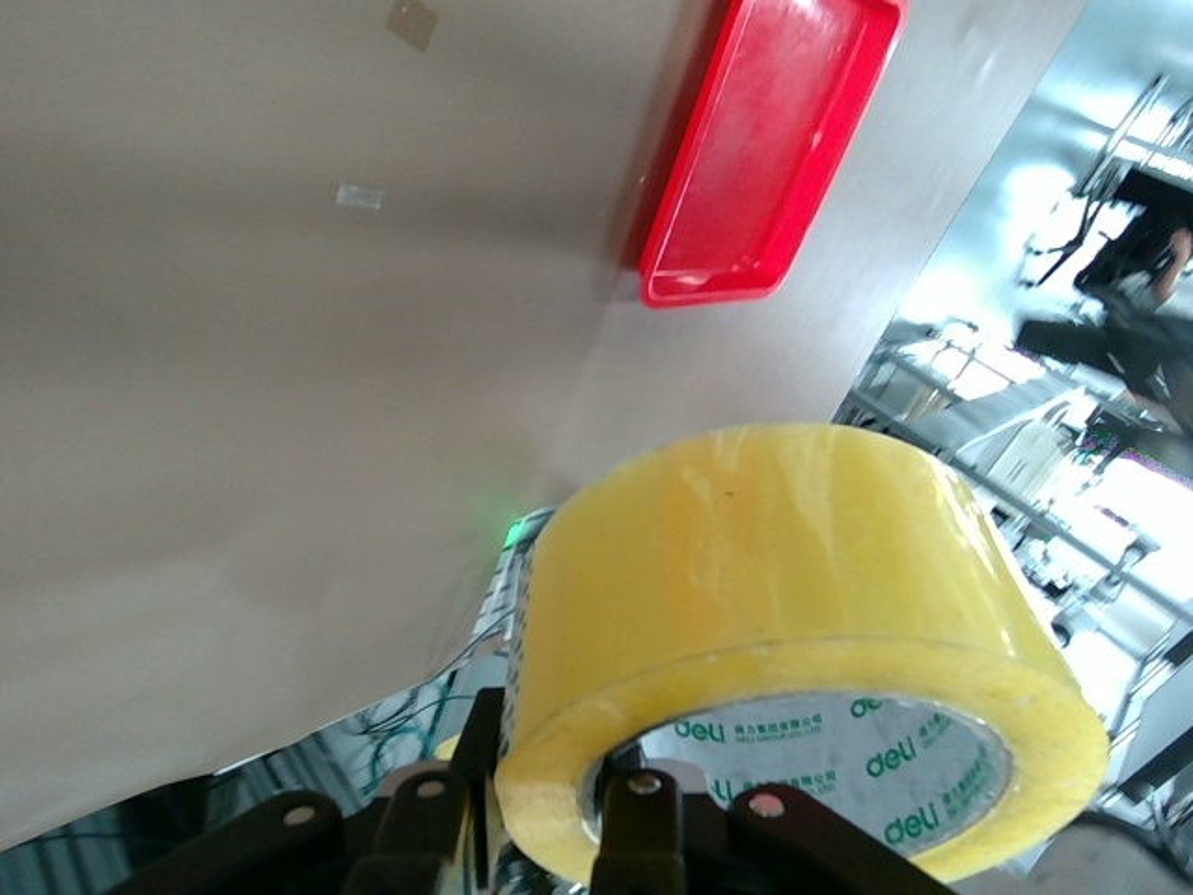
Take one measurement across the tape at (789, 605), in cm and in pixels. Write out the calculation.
Physical span ≈ 9.2 cm
Edge pixels: (511, 654), (1057, 651)
Span in the image = sqrt((1057 - 511)^2 + (654 - 651)^2) = 546 px
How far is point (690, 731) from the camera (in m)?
0.189
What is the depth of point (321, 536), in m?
0.658
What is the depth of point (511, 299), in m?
0.638
